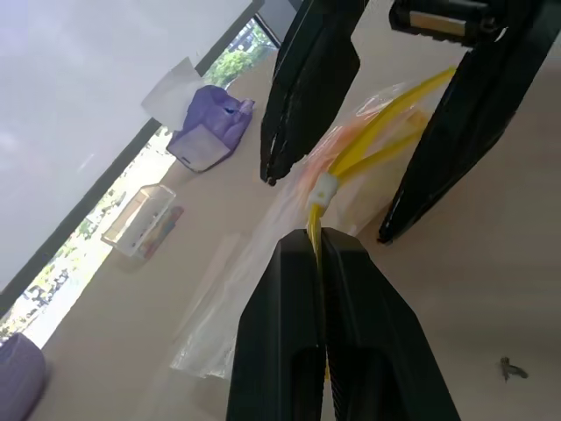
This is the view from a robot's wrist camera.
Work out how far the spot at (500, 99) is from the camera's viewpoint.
3.6 inches
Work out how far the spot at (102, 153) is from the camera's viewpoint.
31.9 inches
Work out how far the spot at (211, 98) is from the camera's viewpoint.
16.7 inches
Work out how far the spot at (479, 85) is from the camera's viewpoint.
3.6 inches
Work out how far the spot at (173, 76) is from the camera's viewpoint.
17.5 inches
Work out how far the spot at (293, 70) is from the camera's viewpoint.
4.2 inches
